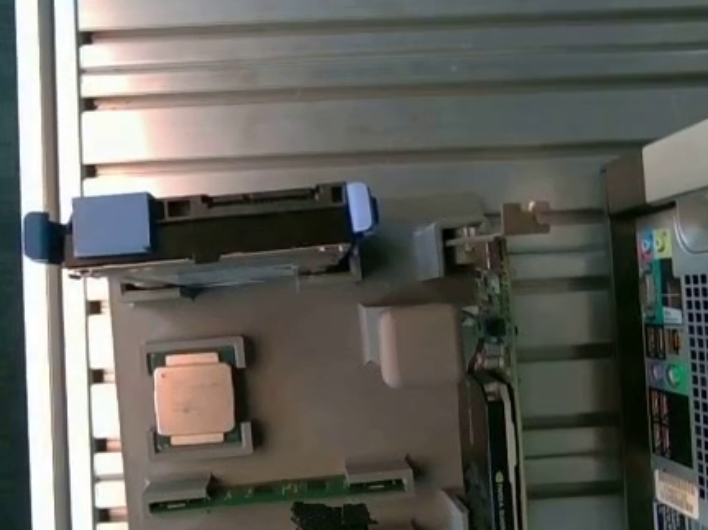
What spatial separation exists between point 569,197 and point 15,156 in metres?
1.114

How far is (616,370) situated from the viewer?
37.8 cm

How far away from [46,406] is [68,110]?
0.570 feet

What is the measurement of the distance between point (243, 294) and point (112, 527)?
155 millimetres

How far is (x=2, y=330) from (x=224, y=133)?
989 mm

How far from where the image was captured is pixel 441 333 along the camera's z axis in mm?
235

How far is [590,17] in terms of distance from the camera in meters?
0.405

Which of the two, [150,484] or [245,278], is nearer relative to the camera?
[245,278]

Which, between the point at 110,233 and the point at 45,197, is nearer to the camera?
the point at 110,233

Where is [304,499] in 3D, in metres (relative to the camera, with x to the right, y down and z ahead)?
(-0.027, 0.130, 0.354)

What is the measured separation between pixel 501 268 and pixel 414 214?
0.089 metres

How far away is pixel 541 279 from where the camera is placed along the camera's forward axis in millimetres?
391

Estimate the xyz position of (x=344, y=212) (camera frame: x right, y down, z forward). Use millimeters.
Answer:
(-4, -18, 223)

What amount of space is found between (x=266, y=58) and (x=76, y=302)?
0.183m

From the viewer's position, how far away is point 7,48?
1196mm

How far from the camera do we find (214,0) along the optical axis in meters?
0.382

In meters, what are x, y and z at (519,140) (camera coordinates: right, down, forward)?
(0.098, -0.074, 0.394)

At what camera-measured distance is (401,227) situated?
0.376m

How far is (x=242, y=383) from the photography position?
361mm

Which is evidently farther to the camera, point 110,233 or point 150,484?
point 150,484

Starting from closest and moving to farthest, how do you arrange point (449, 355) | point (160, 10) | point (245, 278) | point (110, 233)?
1. point (110, 233)
2. point (449, 355)
3. point (245, 278)
4. point (160, 10)

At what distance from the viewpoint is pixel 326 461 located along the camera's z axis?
1.189 ft

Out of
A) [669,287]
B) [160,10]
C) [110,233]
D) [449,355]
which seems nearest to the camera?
[110,233]
